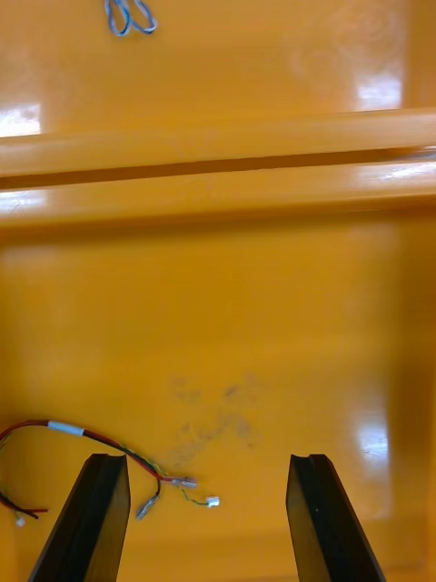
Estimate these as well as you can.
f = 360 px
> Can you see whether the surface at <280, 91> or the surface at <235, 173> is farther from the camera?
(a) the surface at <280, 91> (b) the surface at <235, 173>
(a)
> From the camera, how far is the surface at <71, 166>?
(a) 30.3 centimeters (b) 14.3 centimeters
(b)
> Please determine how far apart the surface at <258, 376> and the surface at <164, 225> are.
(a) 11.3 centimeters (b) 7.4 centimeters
(a)
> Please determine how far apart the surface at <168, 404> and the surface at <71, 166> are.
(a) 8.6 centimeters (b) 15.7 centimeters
(b)
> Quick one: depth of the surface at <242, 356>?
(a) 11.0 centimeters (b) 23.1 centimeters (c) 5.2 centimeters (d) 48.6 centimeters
(b)
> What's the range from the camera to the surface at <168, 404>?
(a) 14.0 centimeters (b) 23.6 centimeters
(b)
